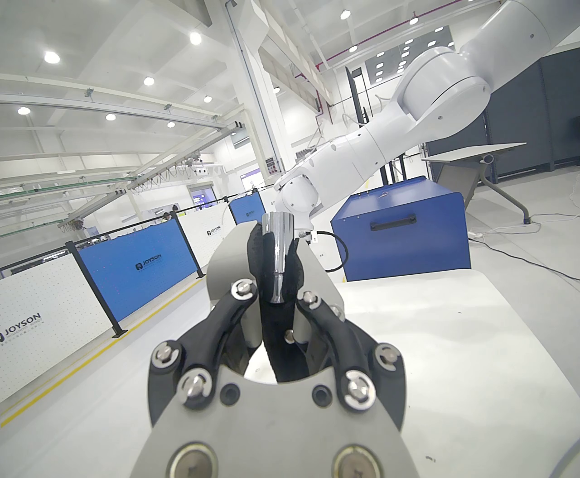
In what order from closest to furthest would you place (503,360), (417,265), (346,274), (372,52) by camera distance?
1. (503,360)
2. (417,265)
3. (346,274)
4. (372,52)

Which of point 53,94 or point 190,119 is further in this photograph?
point 190,119

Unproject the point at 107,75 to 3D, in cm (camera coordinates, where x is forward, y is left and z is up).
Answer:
(390.1, 330.4, 326.0)

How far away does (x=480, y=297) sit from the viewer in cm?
48.6

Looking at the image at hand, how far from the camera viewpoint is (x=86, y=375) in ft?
6.051

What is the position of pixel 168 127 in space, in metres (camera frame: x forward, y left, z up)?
(5.589, 2.866, 3.056)

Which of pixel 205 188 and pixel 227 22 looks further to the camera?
pixel 205 188

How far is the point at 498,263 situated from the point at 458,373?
5.736 ft

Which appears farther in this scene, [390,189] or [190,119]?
[190,119]

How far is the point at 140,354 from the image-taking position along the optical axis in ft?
6.279

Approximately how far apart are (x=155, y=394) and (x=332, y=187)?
1.414ft

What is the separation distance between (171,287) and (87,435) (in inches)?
90.56

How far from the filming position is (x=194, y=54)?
4519mm

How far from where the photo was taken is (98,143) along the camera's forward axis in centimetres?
487.2

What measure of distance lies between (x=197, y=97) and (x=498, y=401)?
22.868 ft

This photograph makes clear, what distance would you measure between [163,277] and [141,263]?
1.257 feet

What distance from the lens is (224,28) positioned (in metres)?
4.462

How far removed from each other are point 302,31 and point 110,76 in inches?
191.65

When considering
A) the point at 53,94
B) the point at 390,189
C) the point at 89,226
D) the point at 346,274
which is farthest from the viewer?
the point at 89,226

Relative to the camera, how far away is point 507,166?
2.982 metres

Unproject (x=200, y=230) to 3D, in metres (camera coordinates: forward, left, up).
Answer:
(3.908, 1.396, 0.233)

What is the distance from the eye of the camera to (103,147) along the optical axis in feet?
16.428

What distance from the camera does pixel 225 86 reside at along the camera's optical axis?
5.443 metres
